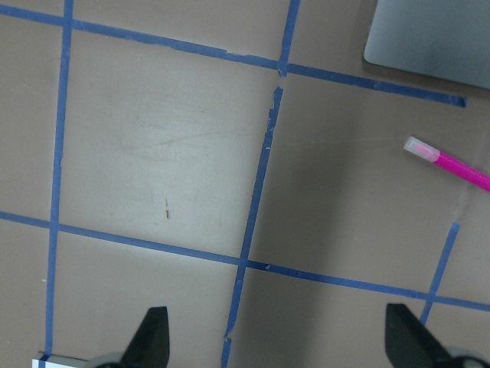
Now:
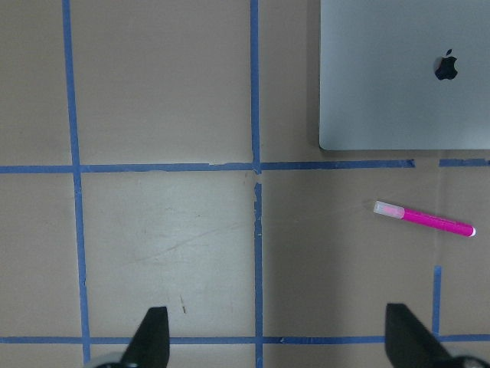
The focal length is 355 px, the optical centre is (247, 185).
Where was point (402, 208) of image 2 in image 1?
[437, 151]
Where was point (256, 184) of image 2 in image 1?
[277, 88]
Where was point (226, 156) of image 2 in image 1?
[249, 45]
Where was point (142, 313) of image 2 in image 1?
[119, 209]
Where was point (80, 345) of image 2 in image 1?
[47, 229]
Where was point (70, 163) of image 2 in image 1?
[61, 14]
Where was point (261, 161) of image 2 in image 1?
[289, 61]
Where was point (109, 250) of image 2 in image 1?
[93, 130]
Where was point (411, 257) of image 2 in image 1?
[430, 209]
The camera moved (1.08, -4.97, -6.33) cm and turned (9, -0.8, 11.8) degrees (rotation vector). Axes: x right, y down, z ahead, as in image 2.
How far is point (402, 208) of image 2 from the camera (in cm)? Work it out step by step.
Match in image 1: (437, 151)
Lens distortion: small
Without the rotation = (437, 151) rotated by (-9, 0.8, -11.8) degrees = (436, 168)
Disparity in y = 168 - 208 = -40 px
Pixels from centre = 168 - 185 = -17 px
Depth = (focal length * move down - pixels from centre * move ahead) / disparity = (355 * (-4.97) - (-17) * (-6.33)) / (-40) = (-1764.35 - 107.61) / (-40) = -1871.96 / (-40) = 46.8 cm
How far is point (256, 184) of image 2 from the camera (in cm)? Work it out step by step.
Match in image 1: (277, 88)
Lens distortion: small
Without the rotation = (277, 88) rotated by (-9, 0.8, -11.8) degrees = (267, 141)
Disparity in y = 141 - 184 = -43 px
Pixels from centre = 141 - 185 = -44 px
Depth = (focal length * move down - pixels from centre * move ahead) / disparity = (355 * (-4.97) - (-44) * (-6.33)) / (-43) = (-1764.35 - 278.52) / (-43) = -2042.87 / (-43) = 47.5 cm
